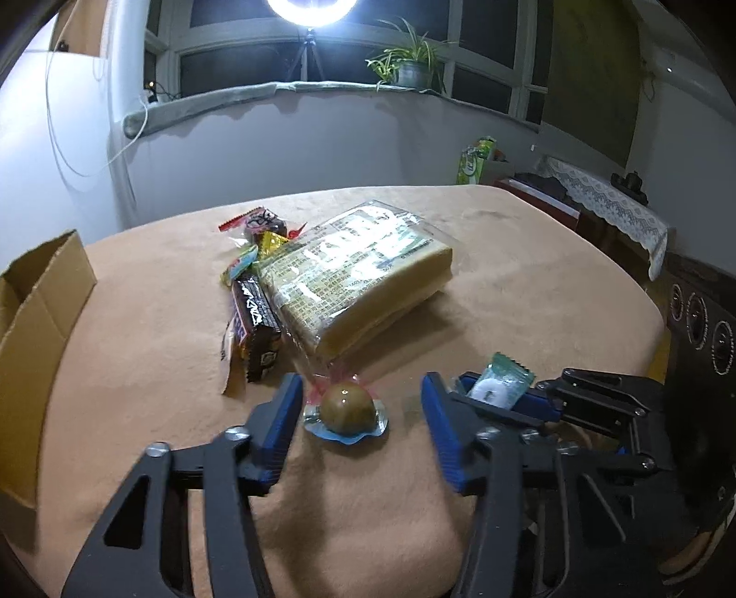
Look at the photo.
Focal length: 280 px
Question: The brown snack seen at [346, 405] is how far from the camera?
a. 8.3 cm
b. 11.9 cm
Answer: b. 11.9 cm

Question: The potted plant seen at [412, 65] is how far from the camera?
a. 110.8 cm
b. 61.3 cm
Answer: b. 61.3 cm

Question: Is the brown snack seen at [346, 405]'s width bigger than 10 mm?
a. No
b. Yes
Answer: b. Yes

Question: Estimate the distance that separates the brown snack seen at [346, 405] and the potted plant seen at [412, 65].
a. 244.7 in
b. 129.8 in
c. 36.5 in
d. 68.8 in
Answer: c. 36.5 in

